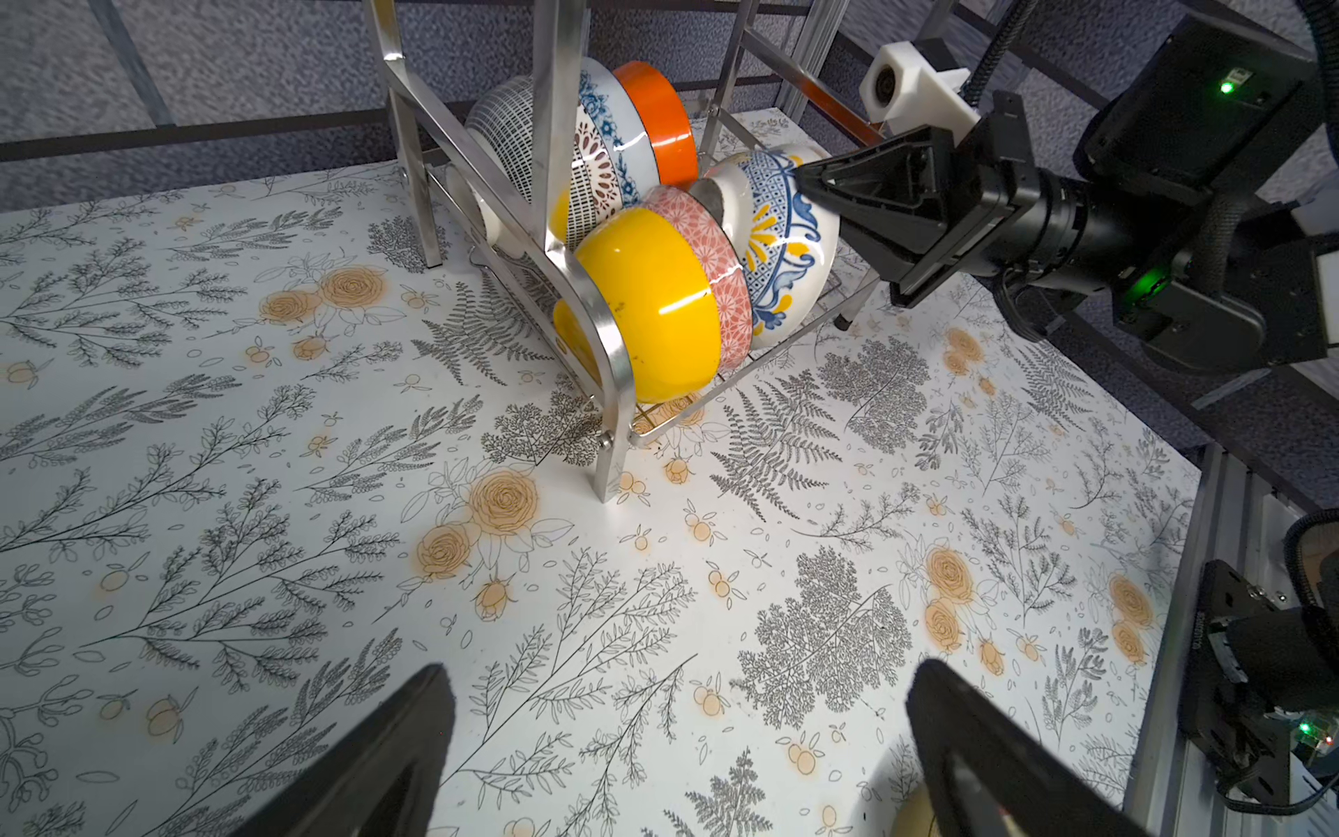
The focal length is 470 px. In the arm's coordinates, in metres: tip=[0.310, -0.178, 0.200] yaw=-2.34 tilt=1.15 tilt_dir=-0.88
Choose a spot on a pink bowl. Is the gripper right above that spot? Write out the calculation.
Pink bowl: pixel (714, 260)
Going straight down, the gripper lands at: (585, 758)
Error right in the picture ≈ 0.031 m
Error up in the picture ≈ 0.200 m
Picture right, in the arm's axes = (cos(yaw), sin(yaw)) = (cos(-2.34), sin(-2.34)) = (-0.696, -0.718)
Picture up, in the arm's axes = (-sin(yaw), cos(yaw)) = (0.718, -0.696)
Move = error right * picture right + error up * picture up = 0.031 * (-0.696, -0.718) + 0.200 * (0.718, -0.696) = (0.122, -0.161) m
Goal = tip + move = (0.310, -0.178) + (0.122, -0.161) = (0.432, -0.339) m
Distance to move = sqrt(0.122^2 + (-0.161)^2) = 0.202 m
Lined up (within 0.02 m)? 0.202 >= 0.02, so no
